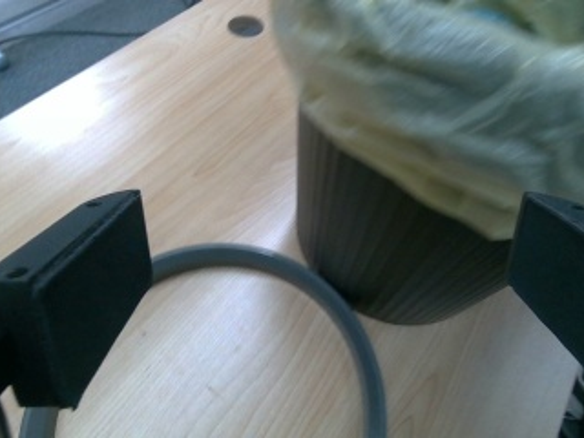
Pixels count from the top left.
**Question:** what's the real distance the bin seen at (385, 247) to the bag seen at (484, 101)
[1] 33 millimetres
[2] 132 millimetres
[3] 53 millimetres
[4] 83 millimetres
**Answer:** [2] 132 millimetres

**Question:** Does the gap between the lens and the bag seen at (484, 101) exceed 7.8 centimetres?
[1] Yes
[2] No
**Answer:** [1] Yes

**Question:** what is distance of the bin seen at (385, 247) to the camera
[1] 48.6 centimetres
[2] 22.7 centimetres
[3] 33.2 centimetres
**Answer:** [2] 22.7 centimetres

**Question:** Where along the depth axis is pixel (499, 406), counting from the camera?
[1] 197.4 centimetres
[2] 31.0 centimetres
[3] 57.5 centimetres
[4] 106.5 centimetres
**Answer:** [2] 31.0 centimetres

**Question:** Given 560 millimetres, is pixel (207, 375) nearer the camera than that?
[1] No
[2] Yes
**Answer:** [2] Yes

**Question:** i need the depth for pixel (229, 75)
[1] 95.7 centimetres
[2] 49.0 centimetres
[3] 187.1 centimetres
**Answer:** [2] 49.0 centimetres

